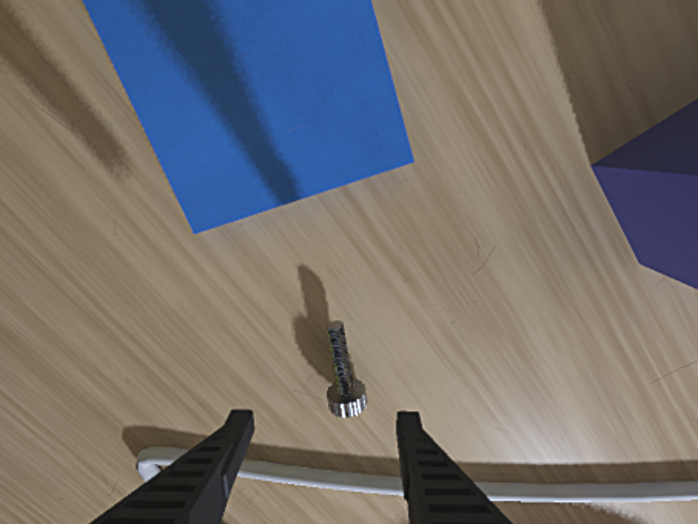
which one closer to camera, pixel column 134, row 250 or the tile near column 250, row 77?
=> The tile near column 250, row 77
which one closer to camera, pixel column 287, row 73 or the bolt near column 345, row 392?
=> Pixel column 287, row 73
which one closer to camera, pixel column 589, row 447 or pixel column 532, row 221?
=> Pixel column 532, row 221
